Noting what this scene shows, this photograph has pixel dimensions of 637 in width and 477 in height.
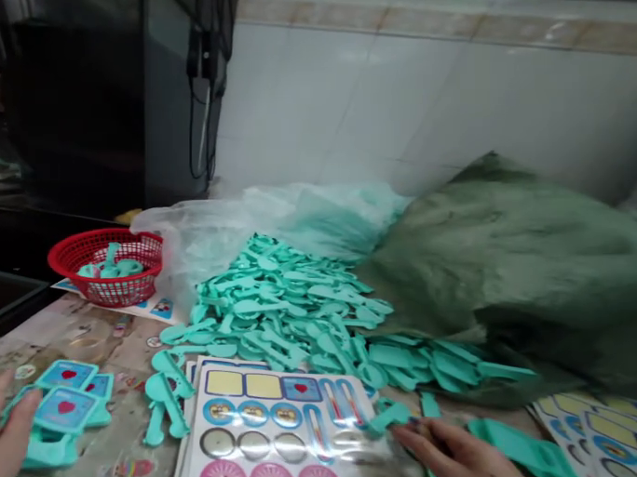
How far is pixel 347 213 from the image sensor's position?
2.296 ft

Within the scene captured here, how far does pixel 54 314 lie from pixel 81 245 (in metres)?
0.16

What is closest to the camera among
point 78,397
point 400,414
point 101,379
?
point 78,397

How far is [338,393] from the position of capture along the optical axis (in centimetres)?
37.6

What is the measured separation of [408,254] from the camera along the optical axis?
630mm

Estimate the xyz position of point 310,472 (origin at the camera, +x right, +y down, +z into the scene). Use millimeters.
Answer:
(-4, 307, 265)

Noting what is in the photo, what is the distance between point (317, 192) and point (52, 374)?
59.9 centimetres

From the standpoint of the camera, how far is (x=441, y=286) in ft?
1.73

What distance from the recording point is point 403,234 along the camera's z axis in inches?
29.77

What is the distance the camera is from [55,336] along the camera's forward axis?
1.038 feet

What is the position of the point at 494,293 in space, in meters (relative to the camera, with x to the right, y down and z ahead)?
(0.225, 0.104, 0.479)

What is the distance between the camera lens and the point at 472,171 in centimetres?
110.1

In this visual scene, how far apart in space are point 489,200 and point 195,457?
931 millimetres

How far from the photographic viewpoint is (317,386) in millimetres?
375

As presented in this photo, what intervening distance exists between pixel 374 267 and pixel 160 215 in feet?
1.50

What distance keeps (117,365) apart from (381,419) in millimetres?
348

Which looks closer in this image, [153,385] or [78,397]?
[78,397]

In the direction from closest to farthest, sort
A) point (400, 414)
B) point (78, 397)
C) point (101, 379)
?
1. point (78, 397)
2. point (101, 379)
3. point (400, 414)

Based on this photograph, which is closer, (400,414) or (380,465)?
(380,465)

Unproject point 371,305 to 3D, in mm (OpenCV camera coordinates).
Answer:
(90, 162, 568)

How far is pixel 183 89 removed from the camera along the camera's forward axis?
0.73 metres

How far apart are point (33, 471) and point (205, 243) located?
0.39m
